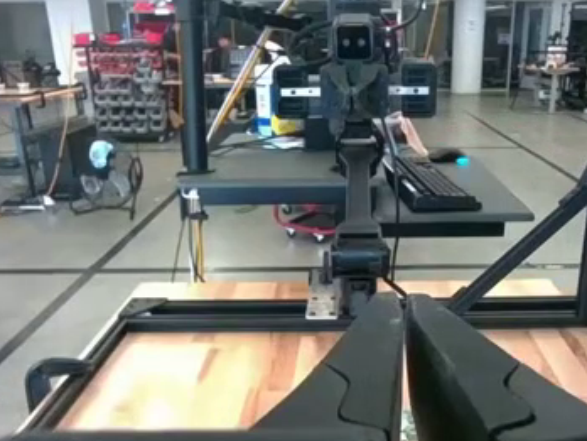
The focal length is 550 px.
What's the range from the camera to the spot at pixel 194,68, in feet? approximately 4.1 feet
What's the range from the camera to the spot at pixel 267,381, in feet? approximately 2.5 feet
What's the range from the camera to the spot at pixel 142,232, in feet? approximately 12.1 feet
